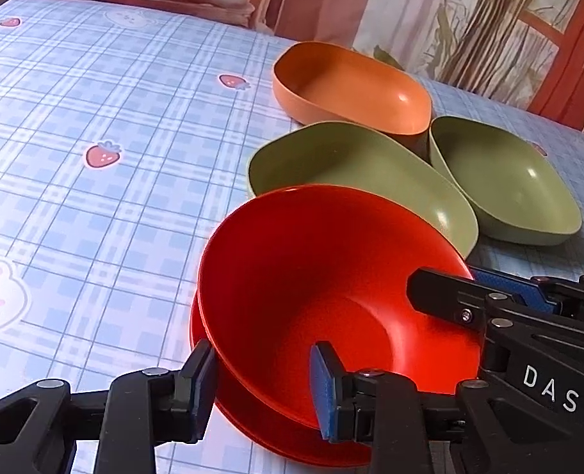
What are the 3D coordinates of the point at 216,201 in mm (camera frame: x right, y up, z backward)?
(-44, 21, -283)

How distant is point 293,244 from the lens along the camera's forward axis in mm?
209

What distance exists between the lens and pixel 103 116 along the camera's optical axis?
31.3cm

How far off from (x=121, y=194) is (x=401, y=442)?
0.233 m

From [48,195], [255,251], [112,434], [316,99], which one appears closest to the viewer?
[112,434]

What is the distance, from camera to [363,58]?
42.5cm

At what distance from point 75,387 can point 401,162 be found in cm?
24.6

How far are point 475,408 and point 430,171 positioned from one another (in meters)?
0.249

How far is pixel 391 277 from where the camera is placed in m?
0.218

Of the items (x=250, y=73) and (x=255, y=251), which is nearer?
(x=255, y=251)

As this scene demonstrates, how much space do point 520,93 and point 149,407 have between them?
25.20 inches

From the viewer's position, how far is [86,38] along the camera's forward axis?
1.270 feet

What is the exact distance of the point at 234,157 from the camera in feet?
1.035

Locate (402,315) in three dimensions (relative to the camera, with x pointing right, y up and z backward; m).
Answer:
(0.050, -0.036, -0.214)

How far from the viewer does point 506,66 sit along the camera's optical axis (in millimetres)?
563

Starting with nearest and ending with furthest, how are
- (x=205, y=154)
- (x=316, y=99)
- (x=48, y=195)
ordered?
(x=48, y=195), (x=205, y=154), (x=316, y=99)

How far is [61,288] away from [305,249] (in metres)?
0.119

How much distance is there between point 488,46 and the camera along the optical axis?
1.807ft

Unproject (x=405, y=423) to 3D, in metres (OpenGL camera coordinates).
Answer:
(0.021, -0.033, -0.081)

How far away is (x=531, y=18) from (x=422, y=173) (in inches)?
14.64

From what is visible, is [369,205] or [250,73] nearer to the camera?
[369,205]

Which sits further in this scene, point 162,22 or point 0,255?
point 162,22

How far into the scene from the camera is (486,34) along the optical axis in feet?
1.773
